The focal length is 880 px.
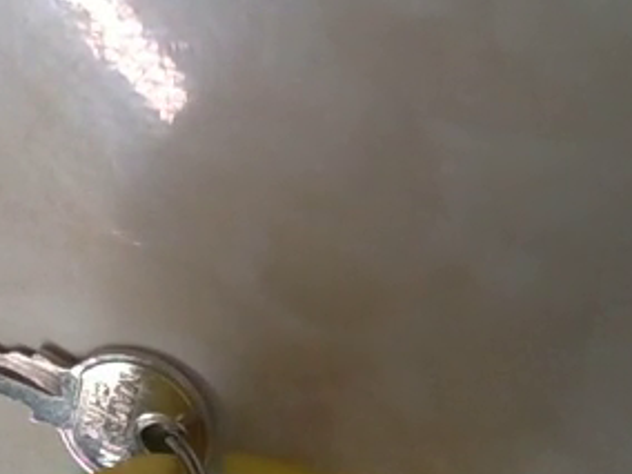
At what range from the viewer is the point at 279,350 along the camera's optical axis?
0.088 metres

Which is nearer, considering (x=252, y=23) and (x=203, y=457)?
(x=252, y=23)

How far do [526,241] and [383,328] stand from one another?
0.016 m

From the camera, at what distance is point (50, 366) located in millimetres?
95

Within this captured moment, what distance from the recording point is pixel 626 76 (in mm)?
68

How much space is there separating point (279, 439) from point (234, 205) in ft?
0.092

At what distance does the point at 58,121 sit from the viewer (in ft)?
0.258

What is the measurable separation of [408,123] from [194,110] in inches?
0.72

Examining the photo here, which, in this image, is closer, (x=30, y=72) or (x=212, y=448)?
(x=30, y=72)

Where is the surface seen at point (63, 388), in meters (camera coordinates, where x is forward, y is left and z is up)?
(0.096, 0.028, -0.017)

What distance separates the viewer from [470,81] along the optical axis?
7.0cm

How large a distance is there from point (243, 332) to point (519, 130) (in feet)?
0.110

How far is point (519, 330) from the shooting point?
0.267 feet

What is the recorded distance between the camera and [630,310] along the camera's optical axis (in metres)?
0.078

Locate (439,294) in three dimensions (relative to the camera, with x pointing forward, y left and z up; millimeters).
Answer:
(81, -11, -5)

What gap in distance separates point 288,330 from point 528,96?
32mm

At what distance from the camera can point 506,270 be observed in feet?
0.258

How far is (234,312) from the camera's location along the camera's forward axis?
0.087 metres

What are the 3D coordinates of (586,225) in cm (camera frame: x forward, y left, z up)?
(7.5, -2.2, 0.1)

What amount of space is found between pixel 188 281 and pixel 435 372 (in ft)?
0.082
